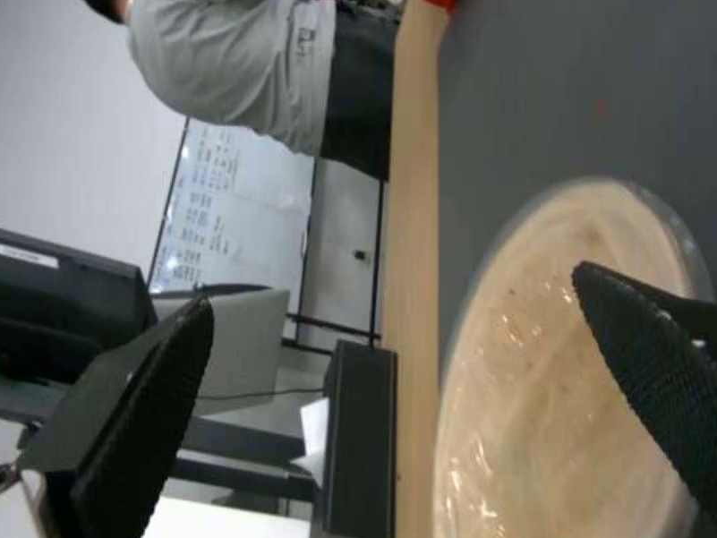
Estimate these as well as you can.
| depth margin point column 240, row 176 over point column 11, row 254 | 262.8 cm |
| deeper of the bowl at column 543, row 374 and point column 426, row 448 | Point column 426, row 448 |
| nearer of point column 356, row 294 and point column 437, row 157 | Point column 437, row 157 |
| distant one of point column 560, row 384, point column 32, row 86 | Point column 32, row 86 |
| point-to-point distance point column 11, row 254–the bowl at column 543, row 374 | 74.7 cm |
